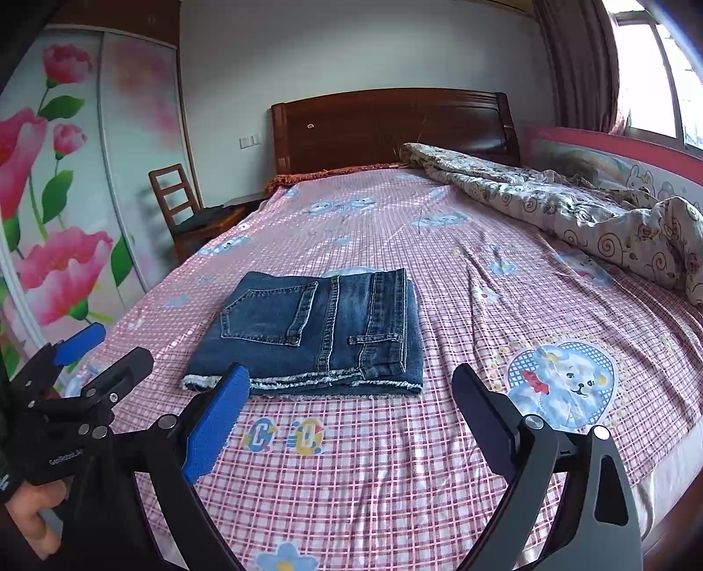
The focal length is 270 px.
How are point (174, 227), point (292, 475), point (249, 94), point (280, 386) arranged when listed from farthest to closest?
point (249, 94) → point (174, 227) → point (280, 386) → point (292, 475)

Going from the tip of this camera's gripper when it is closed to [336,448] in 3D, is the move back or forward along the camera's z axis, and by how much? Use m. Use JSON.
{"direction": "forward", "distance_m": 0.092}

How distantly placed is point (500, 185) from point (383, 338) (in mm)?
808

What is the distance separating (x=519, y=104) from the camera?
4.869ft

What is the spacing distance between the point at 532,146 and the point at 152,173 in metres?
2.469

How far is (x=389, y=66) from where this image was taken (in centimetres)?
144.3

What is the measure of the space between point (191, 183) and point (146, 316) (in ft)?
6.087

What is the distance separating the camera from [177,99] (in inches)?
55.82

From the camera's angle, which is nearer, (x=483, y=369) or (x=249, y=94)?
(x=483, y=369)

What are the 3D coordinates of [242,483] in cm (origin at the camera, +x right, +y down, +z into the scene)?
(-10.1, 17.5, 18.9)

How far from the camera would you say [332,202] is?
3.430 ft

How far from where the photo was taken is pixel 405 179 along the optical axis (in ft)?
3.858

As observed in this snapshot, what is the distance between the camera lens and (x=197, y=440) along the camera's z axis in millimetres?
64

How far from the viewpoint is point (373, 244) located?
24.69 inches

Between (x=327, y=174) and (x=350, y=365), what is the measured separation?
4.390 feet

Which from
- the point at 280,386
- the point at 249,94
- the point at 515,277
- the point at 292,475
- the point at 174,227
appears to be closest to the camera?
the point at 292,475

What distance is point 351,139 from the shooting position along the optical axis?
1.671 m

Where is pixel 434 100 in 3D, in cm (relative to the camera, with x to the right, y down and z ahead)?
(58.9, -138.8, 153.2)

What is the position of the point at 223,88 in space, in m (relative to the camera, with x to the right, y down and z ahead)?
(-1.007, -1.600, 1.482)

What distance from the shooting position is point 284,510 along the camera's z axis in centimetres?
16.9

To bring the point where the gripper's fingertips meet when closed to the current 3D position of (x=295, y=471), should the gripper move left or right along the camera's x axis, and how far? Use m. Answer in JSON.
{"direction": "left", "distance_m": 0.053}

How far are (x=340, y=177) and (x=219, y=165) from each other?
1.171 m

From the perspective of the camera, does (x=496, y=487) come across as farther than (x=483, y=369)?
No

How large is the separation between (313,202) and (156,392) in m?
0.961

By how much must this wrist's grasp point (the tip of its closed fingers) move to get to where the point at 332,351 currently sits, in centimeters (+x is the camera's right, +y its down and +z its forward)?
(-2.3, 2.9, 17.1)

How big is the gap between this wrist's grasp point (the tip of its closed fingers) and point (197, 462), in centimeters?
8.5

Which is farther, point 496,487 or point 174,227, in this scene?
point 174,227
